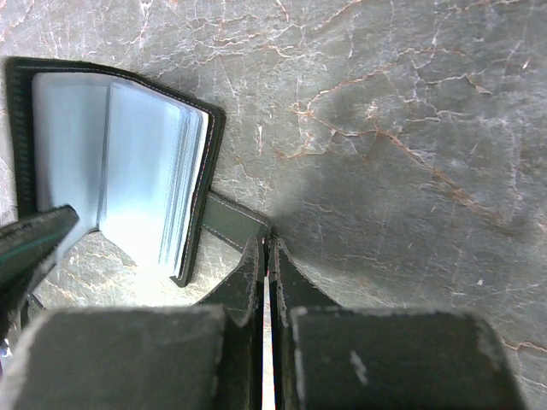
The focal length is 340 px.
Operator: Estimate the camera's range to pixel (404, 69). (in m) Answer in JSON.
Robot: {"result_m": 0.111}
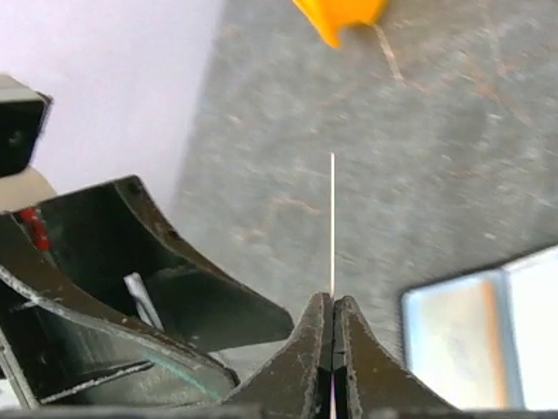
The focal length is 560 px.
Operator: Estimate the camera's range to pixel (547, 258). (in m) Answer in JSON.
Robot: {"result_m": 0.255}
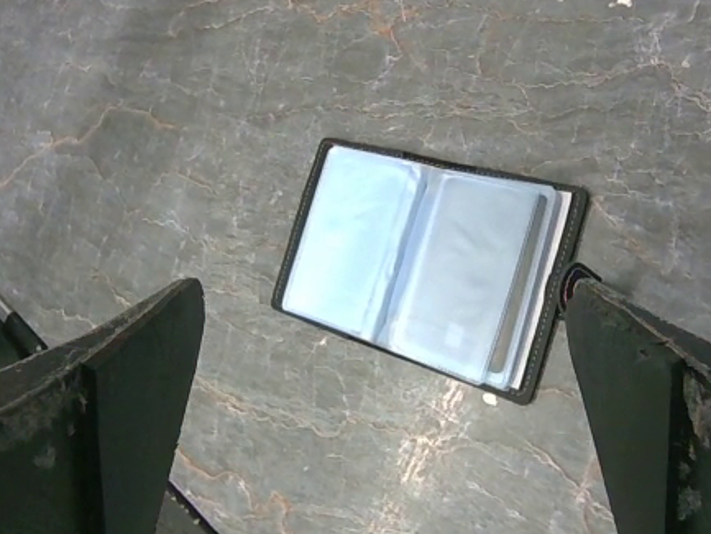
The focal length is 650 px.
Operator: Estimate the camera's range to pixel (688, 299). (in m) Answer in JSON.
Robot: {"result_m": 0.267}
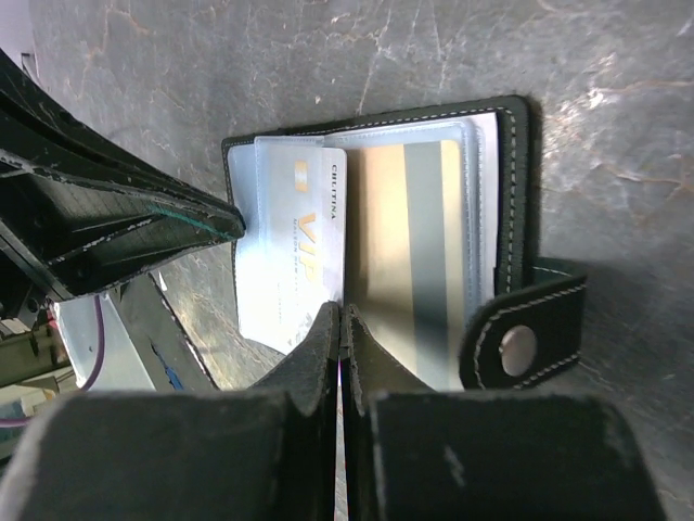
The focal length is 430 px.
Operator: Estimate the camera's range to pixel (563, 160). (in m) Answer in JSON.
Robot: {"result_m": 0.101}
